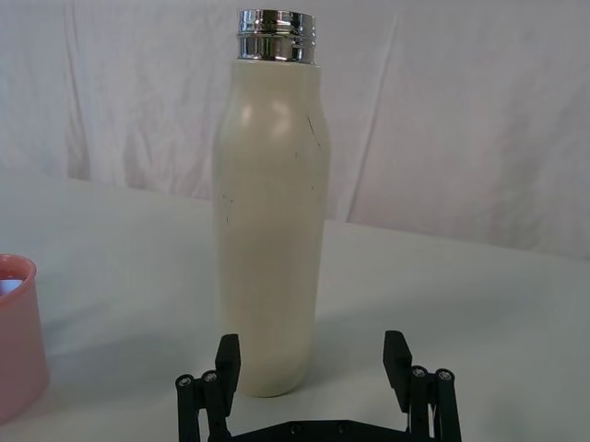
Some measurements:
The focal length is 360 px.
The spot at column 480, row 103 is how far from the camera?
Answer: 481 millimetres
The thermos at pixel column 269, row 230 is how far from the camera?
Answer: 181 millimetres
The spot at column 247, row 410 is how far from the camera?
Answer: 228 millimetres
The spot at column 344, row 103 is how far from the camera?
Answer: 525 millimetres
